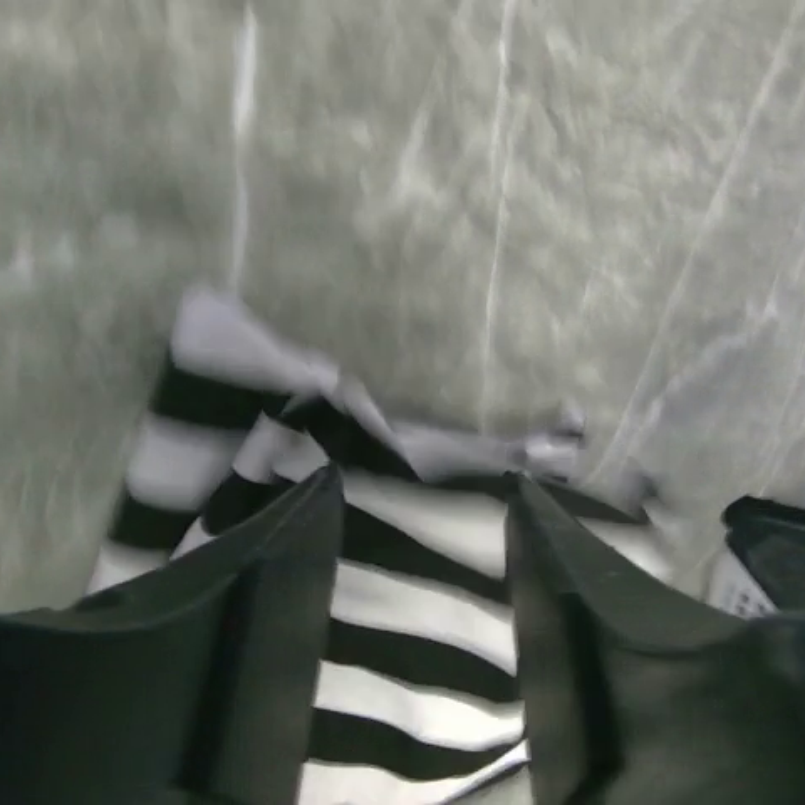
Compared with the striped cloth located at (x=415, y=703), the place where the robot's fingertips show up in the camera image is higher.
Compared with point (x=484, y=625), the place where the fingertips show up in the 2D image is higher.
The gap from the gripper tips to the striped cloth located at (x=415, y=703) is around 7.4 inches.
